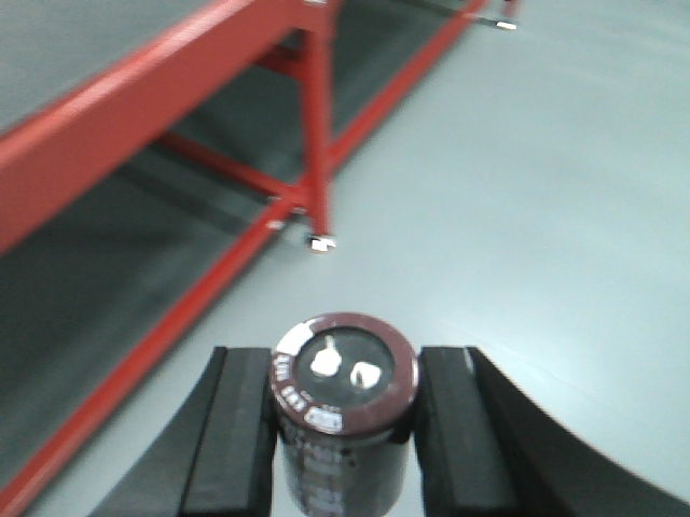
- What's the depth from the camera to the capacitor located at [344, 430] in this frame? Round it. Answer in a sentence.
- From the lens, the capacitor located at [344, 430] is about 10 centimeters away.
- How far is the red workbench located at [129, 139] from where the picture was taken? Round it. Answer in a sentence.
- The camera sees the red workbench located at [129, 139] at a depth of 66 centimeters.
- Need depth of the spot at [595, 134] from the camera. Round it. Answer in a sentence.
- Looking through the camera, the spot at [595, 134] is about 180 centimeters away.
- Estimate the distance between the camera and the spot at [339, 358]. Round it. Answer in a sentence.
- Along the camera's viewing axis, the spot at [339, 358] is 11 centimeters out.
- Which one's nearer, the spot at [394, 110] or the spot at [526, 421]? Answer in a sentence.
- Checking the spot at [394, 110] against the spot at [526, 421], the one with less depth is the spot at [526, 421].
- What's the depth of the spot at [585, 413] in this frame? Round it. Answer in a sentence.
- The spot at [585, 413] appears at a camera distance of 120 centimeters.
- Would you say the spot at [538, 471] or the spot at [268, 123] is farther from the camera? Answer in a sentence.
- Of the spot at [538, 471] and the spot at [268, 123], the one with the larger depth is the spot at [268, 123].
